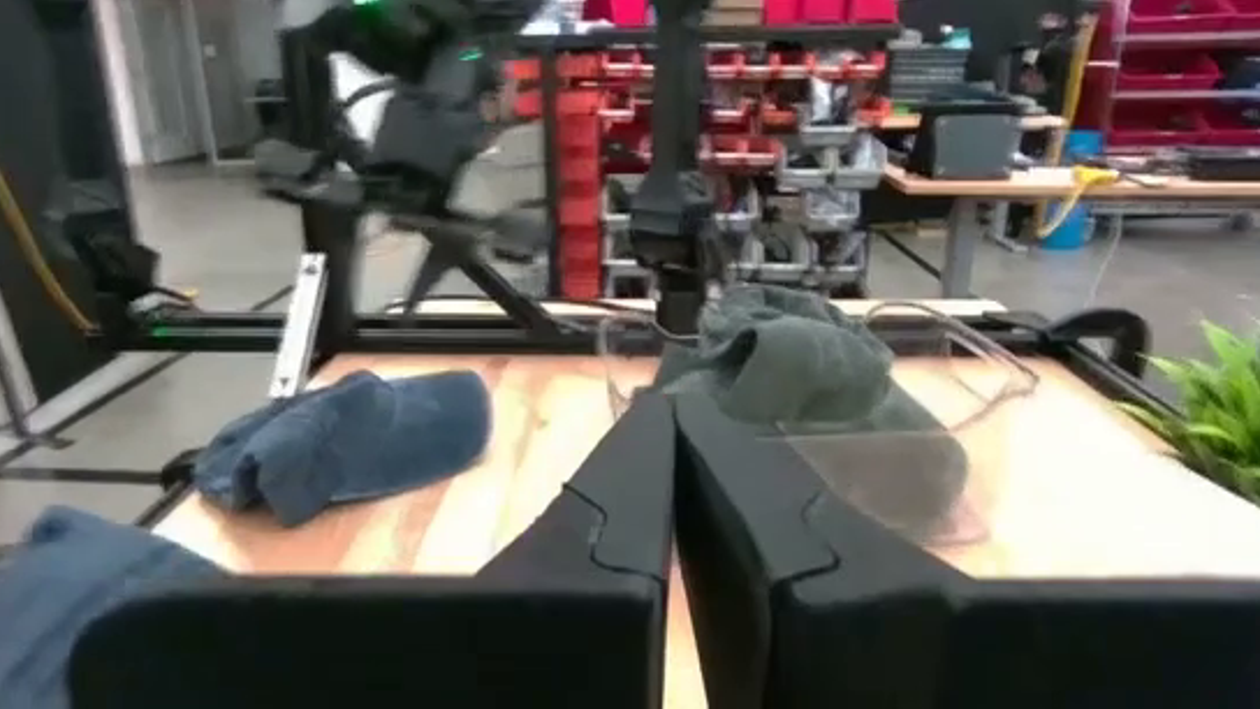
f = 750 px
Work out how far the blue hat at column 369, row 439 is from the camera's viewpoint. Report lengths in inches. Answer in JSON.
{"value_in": 20.4}
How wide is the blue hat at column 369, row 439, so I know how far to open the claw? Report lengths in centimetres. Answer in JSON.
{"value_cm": 7.9}
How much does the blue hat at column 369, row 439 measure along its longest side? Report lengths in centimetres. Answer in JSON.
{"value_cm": 20.9}
